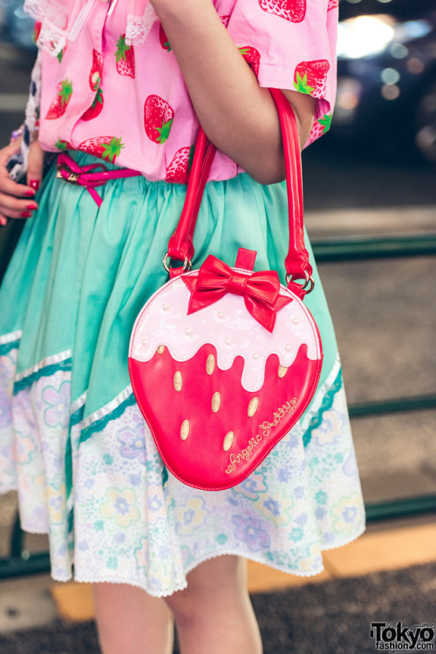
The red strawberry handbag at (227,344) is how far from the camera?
4.0 feet
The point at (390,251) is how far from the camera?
5.9 feet
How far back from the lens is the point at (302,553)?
4.3 feet
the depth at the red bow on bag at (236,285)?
3.9 feet
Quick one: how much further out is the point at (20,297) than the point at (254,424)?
0.8 feet
